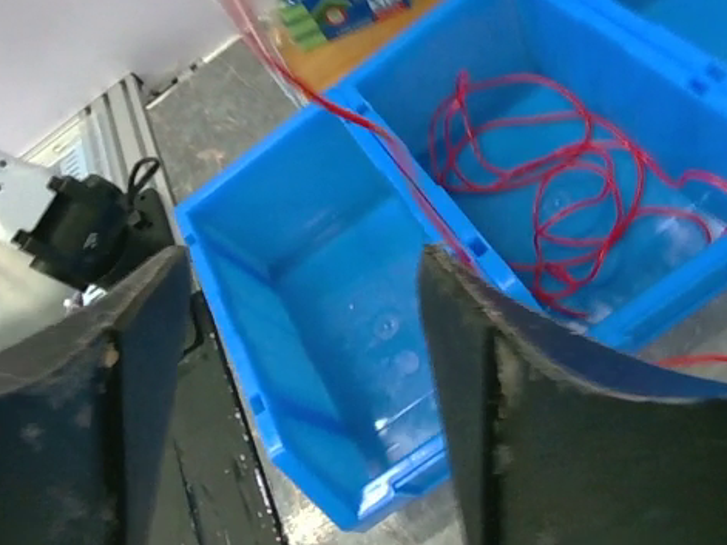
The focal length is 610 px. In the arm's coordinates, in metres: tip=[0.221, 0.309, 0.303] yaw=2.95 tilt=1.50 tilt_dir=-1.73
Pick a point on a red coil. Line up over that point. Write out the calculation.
Red coil: pixel (561, 173)
Spot straight below the gripper: (514, 463)
Gap right in the image ≈ 0.072 m
Gap up in the image ≈ 0.188 m
Image right, in the arm's axes = (cos(yaw), sin(yaw)) = (cos(2.95), sin(2.95)) = (-0.982, 0.190)
Image up, in the arm's axes = (-sin(yaw), cos(yaw)) = (-0.190, -0.982)
Move = gap right · image right + gap up · image up = 0.072 · (-0.982, 0.190) + 0.188 · (-0.190, -0.982) = (-0.106, -0.171) m
Goal = tip + move = (0.221, 0.309) + (-0.106, -0.171) = (0.115, 0.138) m
Distance to move = √((-0.106)² + (-0.171)²) = 0.201 m
Lined up before moving (within 0.02 m)? 0.201 ≥ 0.02, so no
